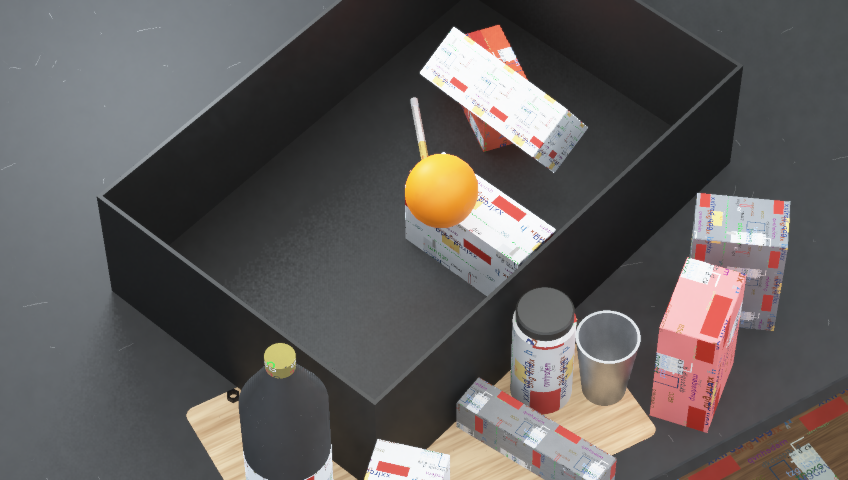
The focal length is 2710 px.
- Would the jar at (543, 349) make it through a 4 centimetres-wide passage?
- no
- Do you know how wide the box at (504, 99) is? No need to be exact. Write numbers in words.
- six centimetres
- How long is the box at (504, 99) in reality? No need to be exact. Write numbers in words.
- nineteen centimetres
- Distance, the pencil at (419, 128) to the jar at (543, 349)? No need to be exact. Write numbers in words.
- forty-three centimetres
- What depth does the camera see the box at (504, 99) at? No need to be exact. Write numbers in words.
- two hundred ninety-six centimetres
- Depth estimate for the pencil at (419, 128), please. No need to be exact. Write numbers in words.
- three hundred fourteen centimetres
